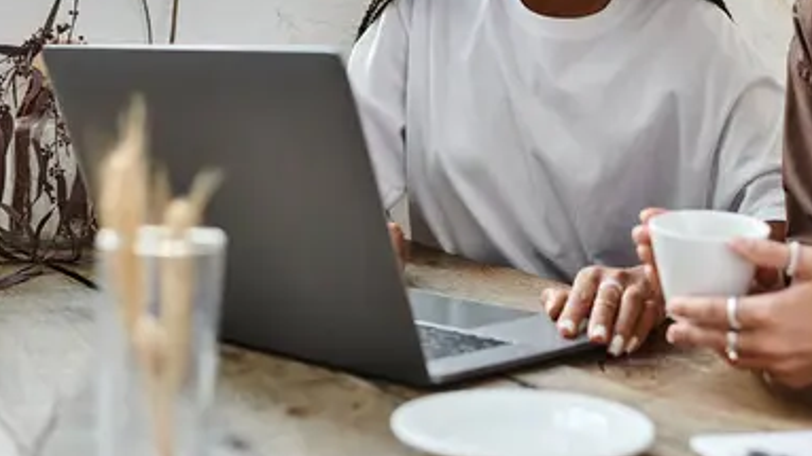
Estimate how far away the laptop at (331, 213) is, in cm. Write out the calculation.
Opposite edges: (46, 48), (589, 347)
Actual size ≈ 42.7 cm
Apparent size = sqrt((589 - 46)^2 + (347 - 48)^2) = 620 px
Focal length ≈ 1340 px
Distance from the camera = focal length * actual size / apparent size = 1340 * 42.7 / 620 = 92.3 cm
